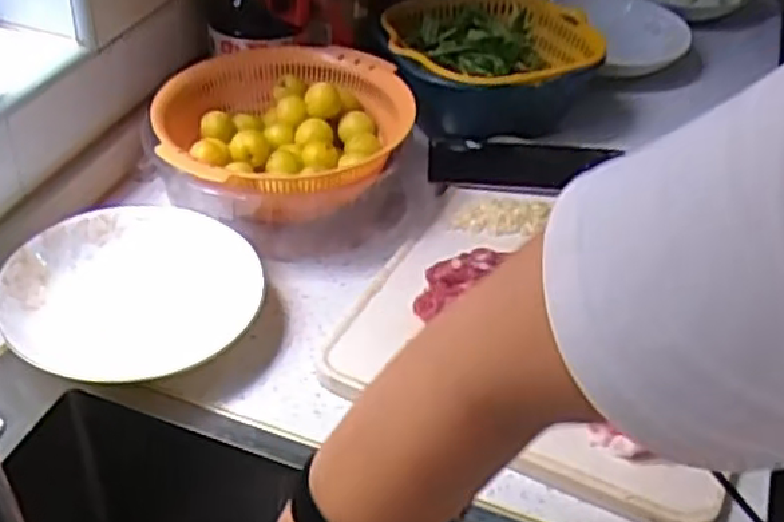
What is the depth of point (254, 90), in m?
0.744
